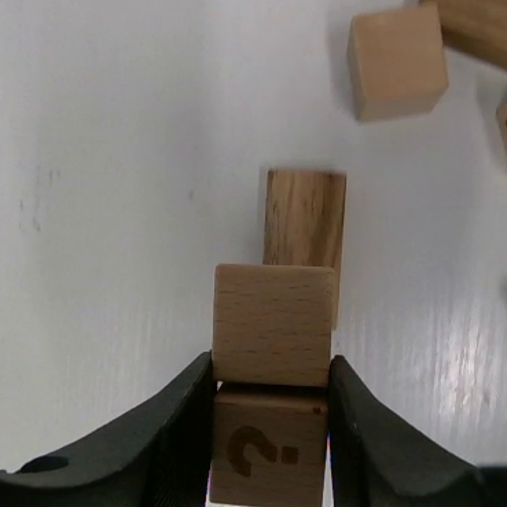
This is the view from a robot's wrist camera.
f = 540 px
Query: If the question-mark block seen at (x=269, y=429) shifted slightly right in the frame, would the horizontal distance between the question-mark block seen at (x=269, y=429) and the plain cube seen at (x=395, y=51) shrink?
Result: yes
Query: An arrow drawn on the photo from the question-mark block seen at (x=269, y=429) to the plain cube seen at (x=395, y=51) points which way horizontally, left or right?
Result: right
